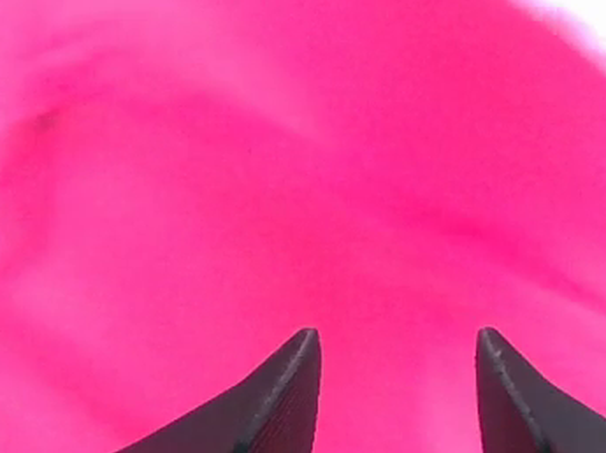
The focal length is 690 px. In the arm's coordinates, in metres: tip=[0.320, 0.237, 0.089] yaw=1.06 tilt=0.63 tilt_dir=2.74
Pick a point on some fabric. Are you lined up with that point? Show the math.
Fabric: at (181, 109)
Where the gripper would land if it went straight down: (417, 259)
Error right in the image ≈ -0.073 m
Error up in the image ≈ 0.046 m
Image right, in the arm's axes = (cos(yaw), sin(yaw)) = (cos(1.06), sin(1.06)) = (0.489, 0.872)
Image up, in the arm's axes = (-sin(yaw), cos(yaw)) = (-0.872, 0.489)
Move = error right × image right + error up × image up = -0.073 × (0.489, 0.872) + 0.046 × (-0.872, 0.489) = (-0.076, -0.041) m
New position = tip + move = (0.320, 0.237) + (-0.076, -0.041) = (0.244, 0.196) m
Distance to move = √((-0.076)² + (-0.041)²) = 0.086 m
Lined up (within 0.02 m)? 0.086 ≥ 0.02, so no
